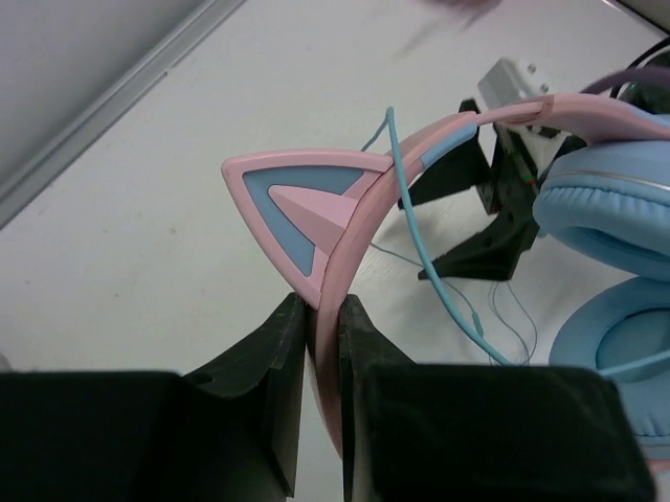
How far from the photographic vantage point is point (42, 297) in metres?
0.474

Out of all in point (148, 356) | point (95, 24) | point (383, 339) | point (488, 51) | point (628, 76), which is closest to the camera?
point (383, 339)

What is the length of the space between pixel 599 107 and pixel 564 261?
0.396m

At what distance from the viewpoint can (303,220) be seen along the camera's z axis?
0.434 ft

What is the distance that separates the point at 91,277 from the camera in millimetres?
480

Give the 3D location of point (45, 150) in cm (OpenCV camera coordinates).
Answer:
(-38.1, -13.2, 53.2)

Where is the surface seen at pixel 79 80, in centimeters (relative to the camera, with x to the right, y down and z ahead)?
(-32.9, -21.8, 51.9)

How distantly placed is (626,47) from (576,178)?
0.551m

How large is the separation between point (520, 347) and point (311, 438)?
10.14 inches

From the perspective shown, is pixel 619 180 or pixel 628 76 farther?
pixel 628 76

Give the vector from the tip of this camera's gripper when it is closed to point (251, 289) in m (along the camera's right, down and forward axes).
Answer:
(-0.094, 0.027, 0.331)

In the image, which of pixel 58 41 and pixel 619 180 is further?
pixel 58 41

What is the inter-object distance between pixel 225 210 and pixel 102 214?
0.150 metres

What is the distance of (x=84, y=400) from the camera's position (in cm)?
3.4

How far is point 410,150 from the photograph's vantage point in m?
0.137

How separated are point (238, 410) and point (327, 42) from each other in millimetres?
585

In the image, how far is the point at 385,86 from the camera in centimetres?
53.9

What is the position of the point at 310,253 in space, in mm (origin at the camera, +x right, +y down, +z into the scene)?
(-9, 1, 134)

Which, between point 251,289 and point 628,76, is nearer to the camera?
point 628,76

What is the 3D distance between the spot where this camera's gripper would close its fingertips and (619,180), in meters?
0.119

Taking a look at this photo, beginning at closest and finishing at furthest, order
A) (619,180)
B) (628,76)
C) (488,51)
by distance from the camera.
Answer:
(619,180) < (628,76) < (488,51)

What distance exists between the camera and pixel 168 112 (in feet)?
1.729

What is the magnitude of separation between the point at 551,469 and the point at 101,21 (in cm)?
62.7

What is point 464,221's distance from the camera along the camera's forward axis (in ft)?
1.641

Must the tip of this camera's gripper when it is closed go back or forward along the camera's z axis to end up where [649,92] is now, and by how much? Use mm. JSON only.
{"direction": "forward", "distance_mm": 104}

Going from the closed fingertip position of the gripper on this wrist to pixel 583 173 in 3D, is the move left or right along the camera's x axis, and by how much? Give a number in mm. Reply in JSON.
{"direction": "right", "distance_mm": 105}

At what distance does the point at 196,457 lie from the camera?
4.6 cm
